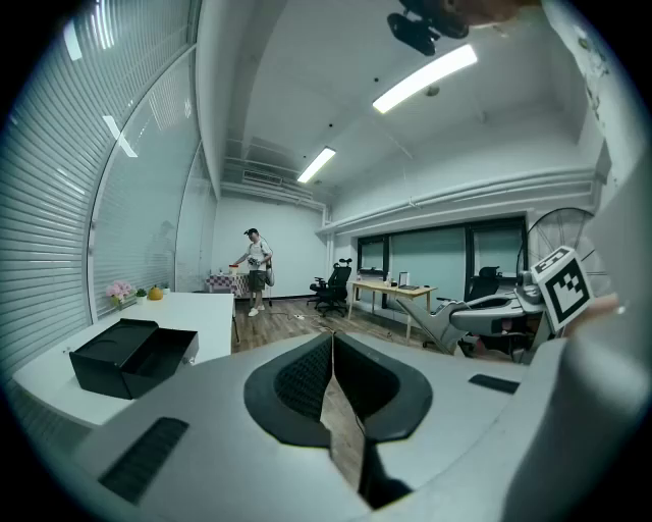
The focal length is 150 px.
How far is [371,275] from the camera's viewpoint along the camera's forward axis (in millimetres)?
3834

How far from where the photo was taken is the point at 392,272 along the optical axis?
3.46 metres

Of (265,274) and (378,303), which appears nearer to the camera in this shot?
(265,274)

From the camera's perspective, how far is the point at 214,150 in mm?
1902

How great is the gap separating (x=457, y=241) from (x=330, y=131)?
3.20 m

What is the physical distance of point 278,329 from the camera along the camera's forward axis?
238.1 cm

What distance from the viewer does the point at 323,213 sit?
15.999 feet

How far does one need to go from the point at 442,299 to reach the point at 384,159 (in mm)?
3294

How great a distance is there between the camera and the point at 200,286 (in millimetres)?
2254

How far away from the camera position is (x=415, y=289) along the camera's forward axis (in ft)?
7.15

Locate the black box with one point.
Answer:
(133,355)

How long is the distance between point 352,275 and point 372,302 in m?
1.14

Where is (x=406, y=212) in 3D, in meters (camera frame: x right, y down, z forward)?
(1.568, -0.952, 2.827)

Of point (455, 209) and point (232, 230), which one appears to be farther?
point (232, 230)

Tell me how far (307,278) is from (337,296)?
1670 millimetres

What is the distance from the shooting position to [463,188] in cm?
170.2

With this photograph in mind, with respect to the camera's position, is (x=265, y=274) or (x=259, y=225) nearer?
(x=265, y=274)

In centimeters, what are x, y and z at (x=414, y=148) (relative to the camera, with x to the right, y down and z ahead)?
(179.1, -235.1, 257.1)
